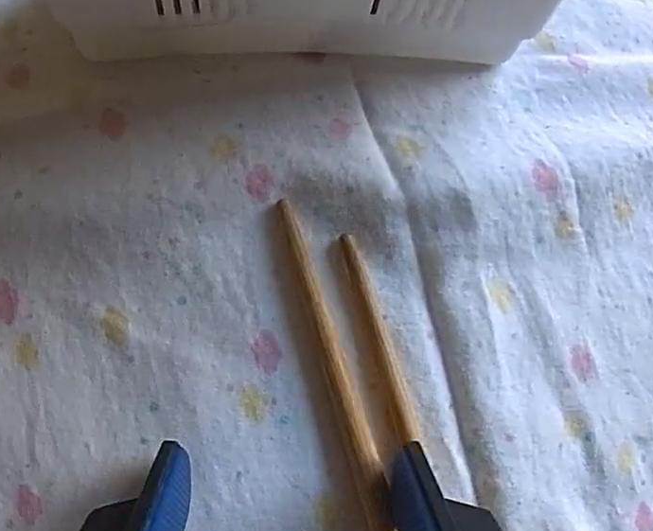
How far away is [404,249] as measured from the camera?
5.63 inches

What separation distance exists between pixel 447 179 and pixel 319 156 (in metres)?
0.033

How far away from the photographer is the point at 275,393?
0.130 m

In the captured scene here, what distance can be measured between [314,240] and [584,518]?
0.099 meters

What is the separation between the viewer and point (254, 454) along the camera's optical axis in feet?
0.409

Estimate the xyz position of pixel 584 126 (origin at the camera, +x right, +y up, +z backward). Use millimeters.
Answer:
(79, 44, -163)

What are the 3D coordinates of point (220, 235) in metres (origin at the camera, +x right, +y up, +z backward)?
(-0.025, 0.007, -0.138)

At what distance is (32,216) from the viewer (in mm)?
134

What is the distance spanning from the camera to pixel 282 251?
0.139 m

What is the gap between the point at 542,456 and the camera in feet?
0.435

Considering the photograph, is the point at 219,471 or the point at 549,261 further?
the point at 549,261

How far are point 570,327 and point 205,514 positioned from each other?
0.102 m

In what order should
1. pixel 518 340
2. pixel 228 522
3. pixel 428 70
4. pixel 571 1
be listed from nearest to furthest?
pixel 228 522, pixel 518 340, pixel 428 70, pixel 571 1

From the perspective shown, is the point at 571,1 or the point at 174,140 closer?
the point at 174,140

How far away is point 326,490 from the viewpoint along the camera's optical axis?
124 millimetres

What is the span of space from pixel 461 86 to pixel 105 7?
10.0 centimetres

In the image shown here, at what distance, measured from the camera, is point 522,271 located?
14.6cm

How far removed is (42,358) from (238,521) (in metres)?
0.060

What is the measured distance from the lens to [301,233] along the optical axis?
0.141 metres

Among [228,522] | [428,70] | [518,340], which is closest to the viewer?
[228,522]

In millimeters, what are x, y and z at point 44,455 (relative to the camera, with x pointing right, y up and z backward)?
(-65, -43, -118)

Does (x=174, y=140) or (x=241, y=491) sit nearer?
(x=241, y=491)
